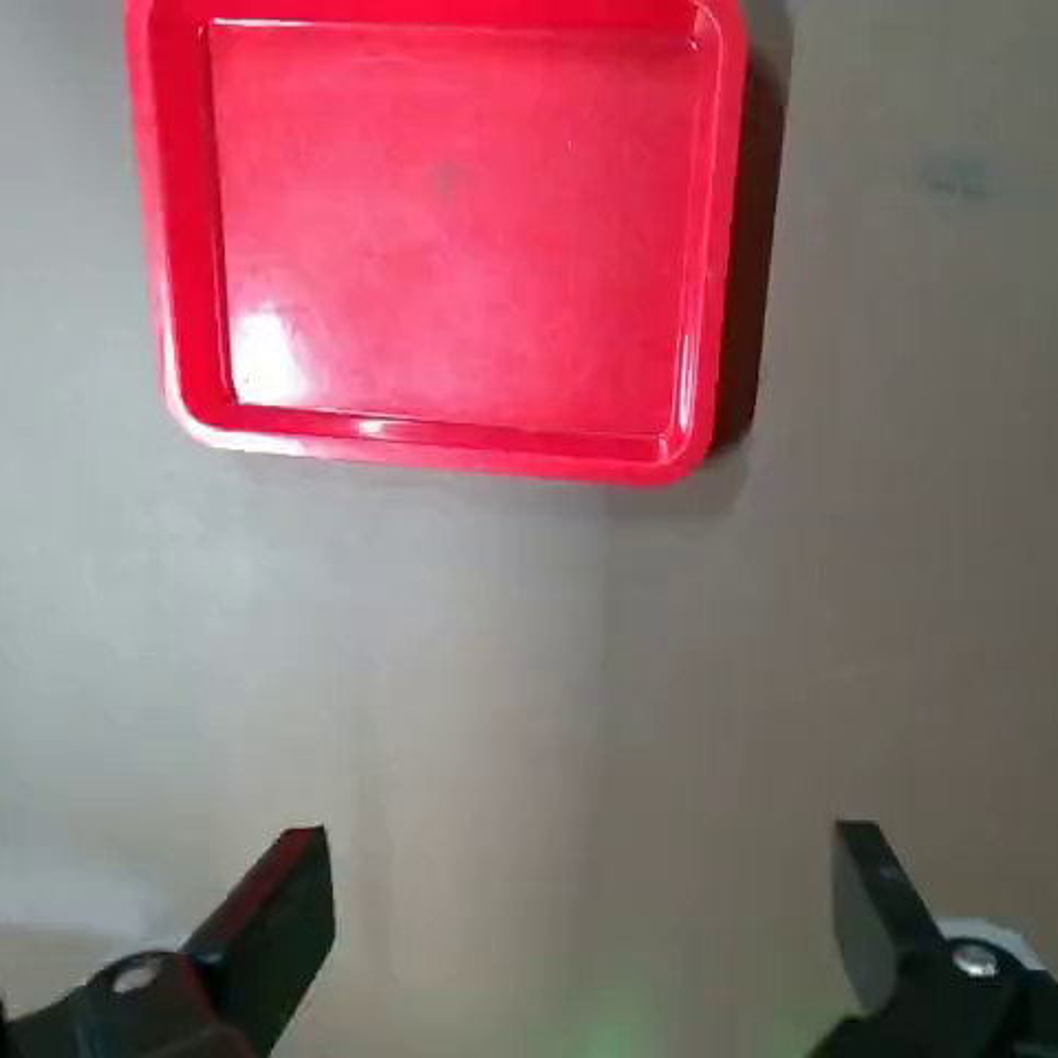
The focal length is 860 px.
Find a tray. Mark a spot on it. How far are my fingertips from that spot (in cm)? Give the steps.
Where the fingertips would meet: at (588, 832), depth ~ 15.6 cm
Tray: at (459, 221), depth ~ 48.7 cm
Forward = object depth - fingertip depth = 48.7 - 15.6 = 33.1 cm
Right of the fingertips ~ -9.2 cm
Down from the fingertips ~ -23.3 cm
Distance = sqrt(forward**2 + right**2 + down**2) = sqrt(33.1**2 + (-9.2)**2 + (-23.3)**2) = 41.5 cm
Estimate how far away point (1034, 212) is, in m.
0.453
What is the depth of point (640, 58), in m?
0.451
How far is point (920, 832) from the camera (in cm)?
56.3
